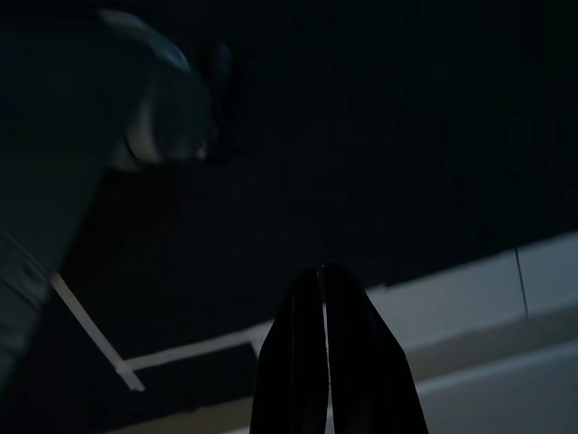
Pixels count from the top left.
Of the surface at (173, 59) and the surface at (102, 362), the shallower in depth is the surface at (173, 59).
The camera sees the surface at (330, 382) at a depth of 69 mm.
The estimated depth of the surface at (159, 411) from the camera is 835 mm.
